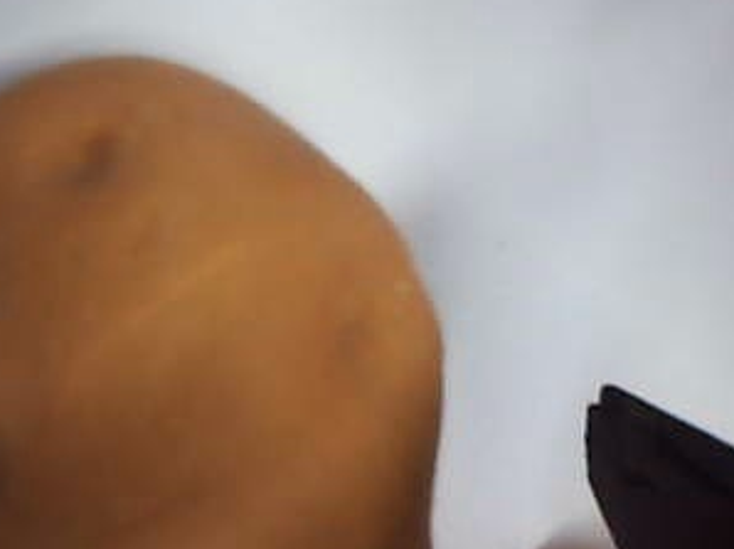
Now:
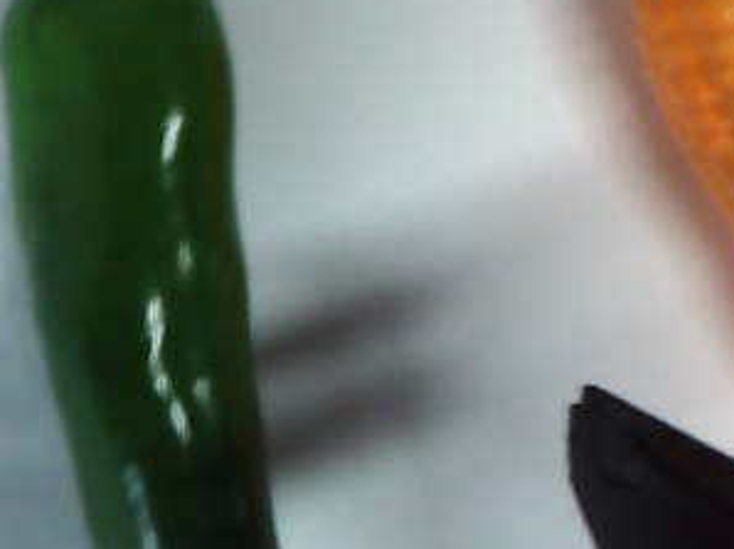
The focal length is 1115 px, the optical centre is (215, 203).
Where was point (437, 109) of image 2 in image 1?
out of view
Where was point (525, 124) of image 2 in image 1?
out of view
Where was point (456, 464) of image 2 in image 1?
out of view
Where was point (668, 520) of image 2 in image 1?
on the gripper
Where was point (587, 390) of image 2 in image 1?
on the gripper
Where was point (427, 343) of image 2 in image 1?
out of view
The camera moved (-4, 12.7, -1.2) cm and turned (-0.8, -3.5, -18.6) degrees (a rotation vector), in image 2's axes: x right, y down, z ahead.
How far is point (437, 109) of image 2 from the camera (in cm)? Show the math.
Match in image 1: out of view, so can't triangulate
Depth ≈ 18.3 cm
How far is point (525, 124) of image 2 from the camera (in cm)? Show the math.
Match in image 1: out of view, so can't triangulate
Depth ≈ 18.4 cm
